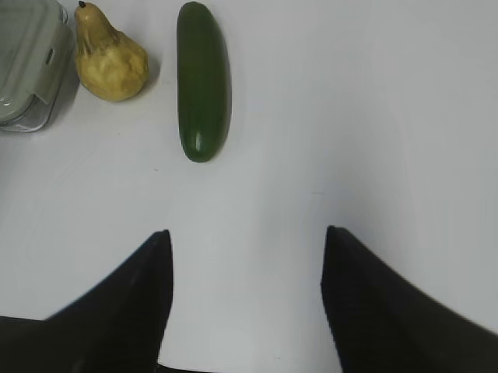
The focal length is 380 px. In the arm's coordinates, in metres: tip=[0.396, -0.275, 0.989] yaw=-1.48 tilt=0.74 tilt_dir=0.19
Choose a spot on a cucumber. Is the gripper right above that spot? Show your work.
Cucumber: pixel (203, 78)
Spot straight below the gripper: (266, 279)
Gap right in the picture ≈ -0.052 m
Gap up in the picture ≈ 0.177 m
Picture right, in the arm's axes = (cos(yaw), sin(yaw)) = (cos(-1.48), sin(-1.48)) = (0.091, -0.996)
Picture up, in the arm's axes = (-sin(yaw), cos(yaw)) = (0.996, 0.091)
Move = gap right × picture right + gap up × picture up = -0.052 × (0.091, -0.996) + 0.177 × (0.996, 0.091) = (0.172, 0.068) m
New position = tip + move = (0.396, -0.275) + (0.172, 0.068) = (0.568, -0.207) m
Distance to move = √(0.172² + 0.068²) = 0.185 m
Lined up (within 0.02 m)? 0.185 ≥ 0.02, so no
